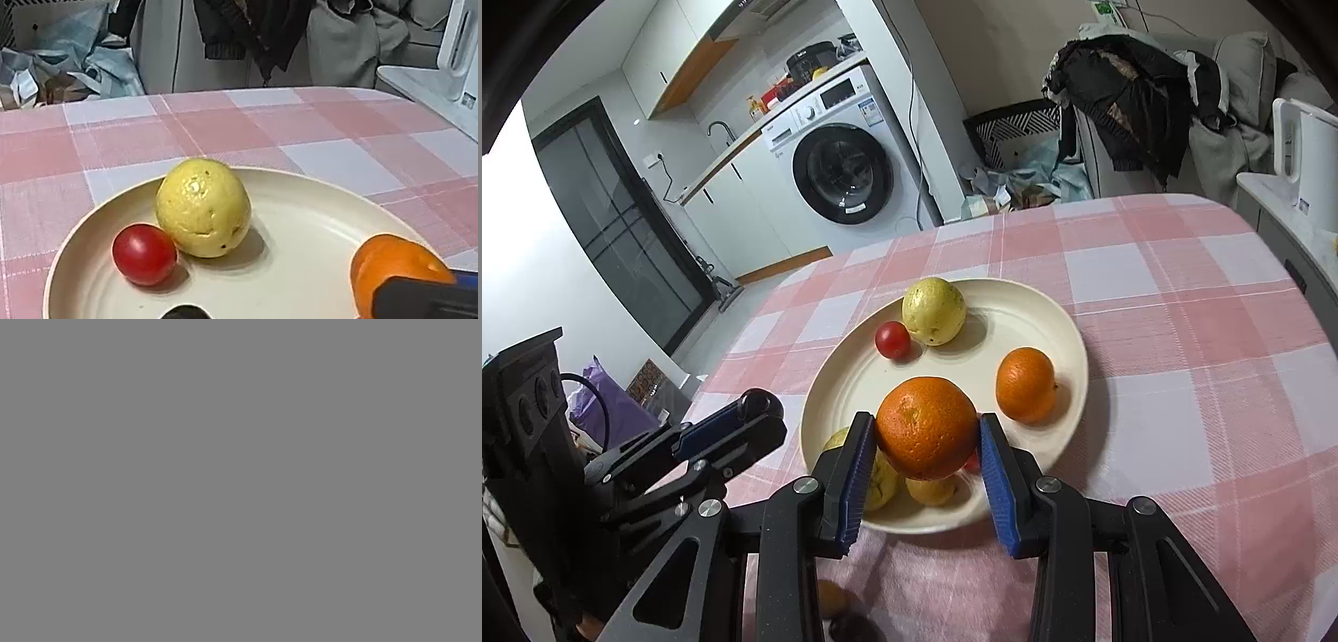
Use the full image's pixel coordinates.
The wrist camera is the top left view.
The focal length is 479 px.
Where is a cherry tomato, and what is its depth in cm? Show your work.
Position in the image: (143, 253)
Edges: (125, 227), (167, 284)
Size in the image = √((167 - 125)² + (284 - 227)²) = 71 px
Physical size ≈ 3.4 cm
Distance = focal length × physical size / size in the image = 479 × 3.4 / 71 = 22.9 cm
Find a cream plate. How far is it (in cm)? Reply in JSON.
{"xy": [280, 285], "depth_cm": 23.9}
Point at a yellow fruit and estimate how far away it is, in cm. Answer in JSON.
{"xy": [202, 206], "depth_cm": 22.4}
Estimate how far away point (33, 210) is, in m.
0.280
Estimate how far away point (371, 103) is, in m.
0.457
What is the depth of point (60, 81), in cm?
130.8
